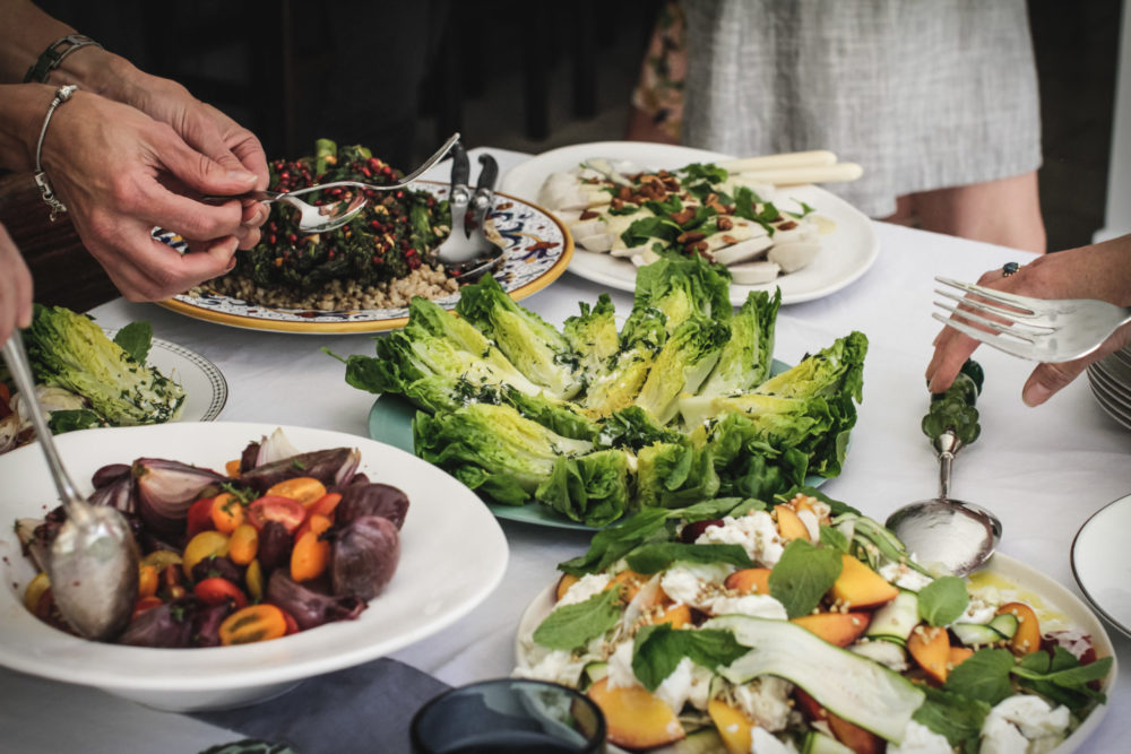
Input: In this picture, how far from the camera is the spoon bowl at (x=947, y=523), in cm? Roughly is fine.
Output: 80cm
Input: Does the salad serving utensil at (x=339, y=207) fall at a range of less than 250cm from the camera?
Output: yes
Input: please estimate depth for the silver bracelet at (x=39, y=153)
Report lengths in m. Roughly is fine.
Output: 0.93m
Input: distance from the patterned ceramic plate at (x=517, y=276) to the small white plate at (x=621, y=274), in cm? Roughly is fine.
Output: 9cm
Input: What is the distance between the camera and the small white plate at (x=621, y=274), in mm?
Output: 1134mm
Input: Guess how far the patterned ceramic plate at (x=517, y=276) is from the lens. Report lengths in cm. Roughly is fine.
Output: 108cm
